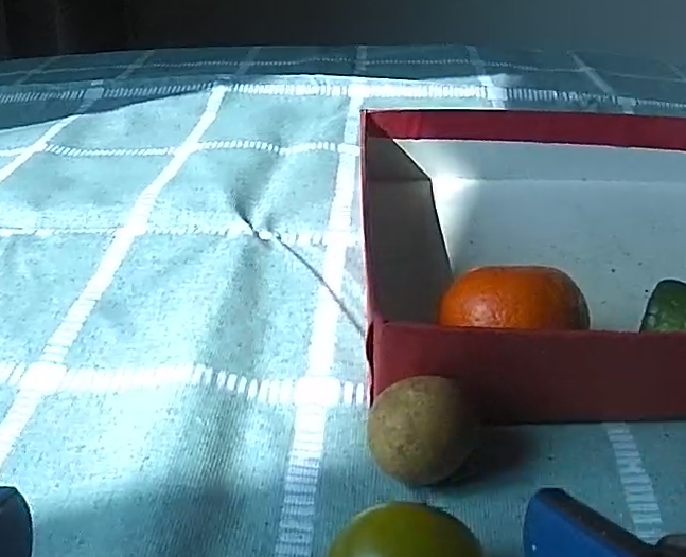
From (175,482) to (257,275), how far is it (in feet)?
0.37

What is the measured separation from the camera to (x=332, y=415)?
226 mm

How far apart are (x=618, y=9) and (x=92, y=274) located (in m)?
1.03

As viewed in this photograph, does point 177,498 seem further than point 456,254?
No

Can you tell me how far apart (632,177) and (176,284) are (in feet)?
0.75

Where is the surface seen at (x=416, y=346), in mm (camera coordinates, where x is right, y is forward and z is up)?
(19, 208, -18)

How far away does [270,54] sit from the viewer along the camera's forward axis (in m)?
0.62

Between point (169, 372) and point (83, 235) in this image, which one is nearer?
point (169, 372)

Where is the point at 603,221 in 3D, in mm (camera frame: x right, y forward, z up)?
(115, 335, 25)

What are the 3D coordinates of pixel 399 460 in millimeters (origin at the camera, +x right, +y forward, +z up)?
(14, 192, -45)

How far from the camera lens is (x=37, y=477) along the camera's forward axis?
198 millimetres

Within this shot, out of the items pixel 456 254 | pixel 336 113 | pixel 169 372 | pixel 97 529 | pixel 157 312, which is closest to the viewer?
pixel 97 529

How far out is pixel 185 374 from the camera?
0.779ft

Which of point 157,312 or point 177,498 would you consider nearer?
point 177,498

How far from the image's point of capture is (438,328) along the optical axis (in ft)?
0.67

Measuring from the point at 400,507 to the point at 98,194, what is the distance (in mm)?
259

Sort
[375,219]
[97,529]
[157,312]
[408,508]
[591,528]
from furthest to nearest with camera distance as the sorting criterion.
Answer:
1. [375,219]
2. [157,312]
3. [97,529]
4. [408,508]
5. [591,528]

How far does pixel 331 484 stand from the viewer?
20.1cm

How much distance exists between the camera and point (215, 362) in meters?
0.24

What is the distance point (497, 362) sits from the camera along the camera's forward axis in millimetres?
210

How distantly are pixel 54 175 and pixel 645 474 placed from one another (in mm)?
315

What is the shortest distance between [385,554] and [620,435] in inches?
4.03

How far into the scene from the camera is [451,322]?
22.2 centimetres
